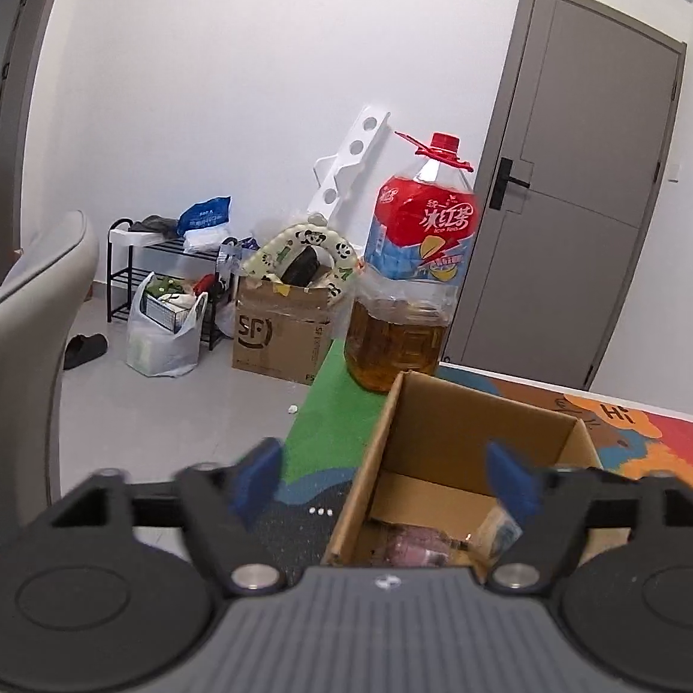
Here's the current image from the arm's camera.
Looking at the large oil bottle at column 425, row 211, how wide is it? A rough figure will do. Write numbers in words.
eleven centimetres
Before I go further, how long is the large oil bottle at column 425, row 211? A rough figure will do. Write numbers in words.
twenty-nine centimetres
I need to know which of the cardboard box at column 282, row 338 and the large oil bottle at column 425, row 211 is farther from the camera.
the cardboard box
